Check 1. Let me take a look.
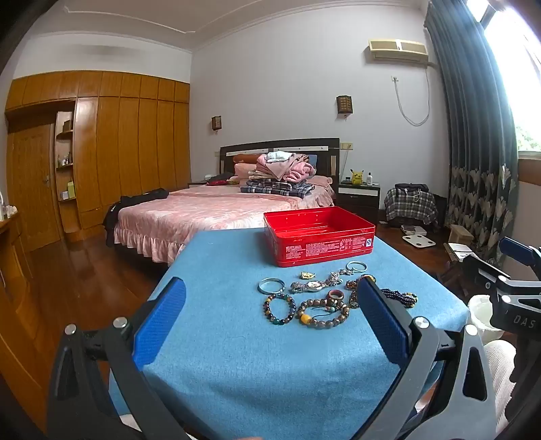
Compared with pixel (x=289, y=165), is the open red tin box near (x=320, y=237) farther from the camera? No
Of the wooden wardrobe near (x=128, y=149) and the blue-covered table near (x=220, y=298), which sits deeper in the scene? The wooden wardrobe
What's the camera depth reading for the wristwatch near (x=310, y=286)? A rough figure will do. 14 inches
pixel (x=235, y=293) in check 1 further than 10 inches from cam Yes
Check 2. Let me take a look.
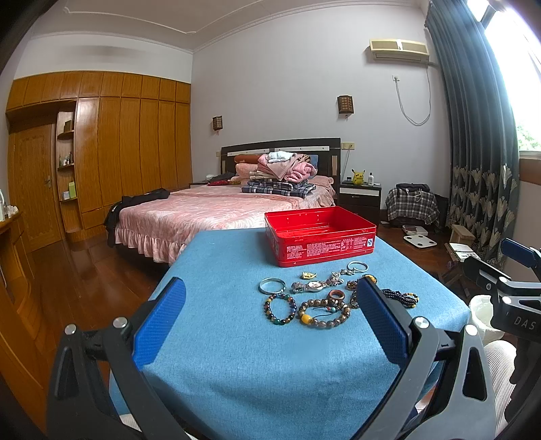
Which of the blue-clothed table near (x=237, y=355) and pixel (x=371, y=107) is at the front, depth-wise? The blue-clothed table near (x=237, y=355)
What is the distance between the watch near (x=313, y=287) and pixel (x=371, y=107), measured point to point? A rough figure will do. 104 inches
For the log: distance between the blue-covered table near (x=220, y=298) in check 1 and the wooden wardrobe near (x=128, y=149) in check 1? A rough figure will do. 133 inches
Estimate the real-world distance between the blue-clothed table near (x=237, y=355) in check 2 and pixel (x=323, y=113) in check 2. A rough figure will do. 112 inches
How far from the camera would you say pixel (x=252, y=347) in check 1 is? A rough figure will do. 9 inches
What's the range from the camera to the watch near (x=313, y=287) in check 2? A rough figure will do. 14 inches
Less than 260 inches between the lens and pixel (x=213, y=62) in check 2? Yes
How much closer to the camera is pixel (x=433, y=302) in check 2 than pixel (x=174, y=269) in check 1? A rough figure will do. 7 inches
